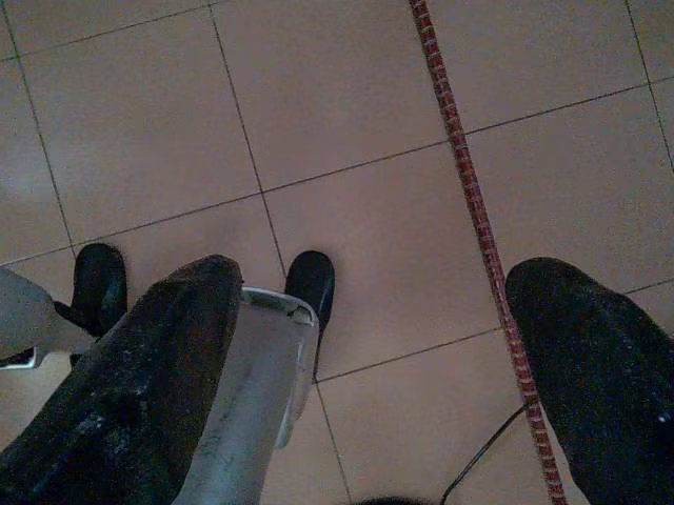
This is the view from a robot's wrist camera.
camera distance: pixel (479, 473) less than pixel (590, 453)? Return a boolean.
False
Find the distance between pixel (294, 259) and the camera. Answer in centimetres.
64.7 centimeters
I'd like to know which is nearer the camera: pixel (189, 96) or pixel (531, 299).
Pixel (531, 299)
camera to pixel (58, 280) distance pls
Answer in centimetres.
65.8 centimeters
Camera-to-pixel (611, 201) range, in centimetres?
65.8 centimeters
